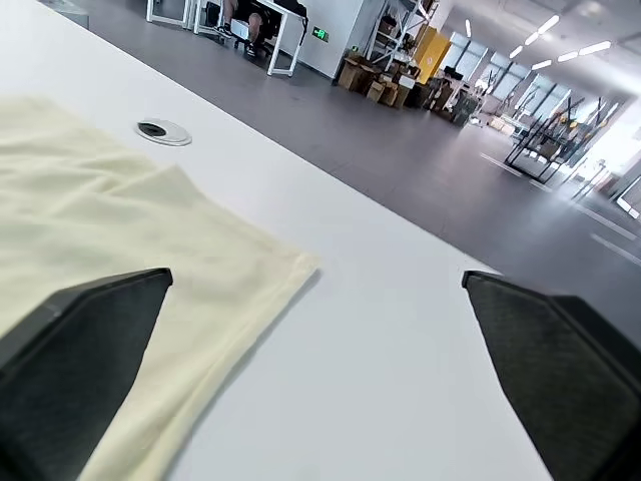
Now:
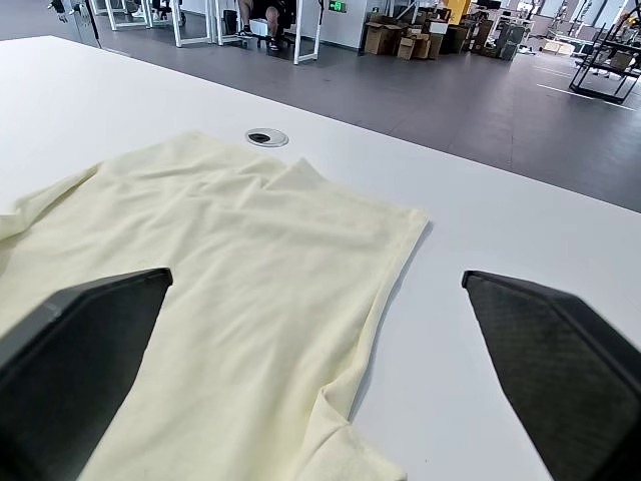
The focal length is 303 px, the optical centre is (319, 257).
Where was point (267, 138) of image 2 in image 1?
[163, 133]
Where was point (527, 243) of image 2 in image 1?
[415, 316]
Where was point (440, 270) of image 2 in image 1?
[303, 339]
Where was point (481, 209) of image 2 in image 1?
[379, 268]
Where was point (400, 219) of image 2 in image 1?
[282, 265]
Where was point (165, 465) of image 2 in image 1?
out of view
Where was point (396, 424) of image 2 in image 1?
out of view
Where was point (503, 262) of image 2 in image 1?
[382, 337]
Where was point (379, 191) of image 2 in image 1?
[272, 226]
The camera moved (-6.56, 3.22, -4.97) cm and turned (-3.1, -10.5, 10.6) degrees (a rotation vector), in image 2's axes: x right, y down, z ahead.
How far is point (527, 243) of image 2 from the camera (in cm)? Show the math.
Match in image 1: (415, 316)
Lens distortion: small
Corrected for the turn = (415, 316) rotated by (3.1, 10.5, -10.6) degrees = (488, 278)
Parallax in x = 488 - 527 = -39 px
Pixels from centre = 488 - 319 = 169 px
Depth = (focal length * move right - pixels from centre * move ahead) / parallax = (303 * (-6.56) - 169 * (-4.97)) / (-39) = (-1987.68 - (-839.93)) / (-39) = -1147.75 / (-39) = 29.4 cm
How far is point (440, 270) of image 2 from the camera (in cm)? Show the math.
Match in image 1: (303, 339)
Lens distortion: small
Corrected for the turn = (303, 339) rotated by (3.1, 10.5, -10.6) degrees = (372, 319)
Parallax in x = 372 - 440 = -68 px
Pixels from centre = 372 - 319 = 53 px
Depth = (focal length * move right - pixels from centre * move ahead) / parallax = (303 * (-6.56) - 53 * (-4.97)) / (-68) = (-1987.68 - (-263.41)) / (-68) = -1724.27 / (-68) = 25.4 cm
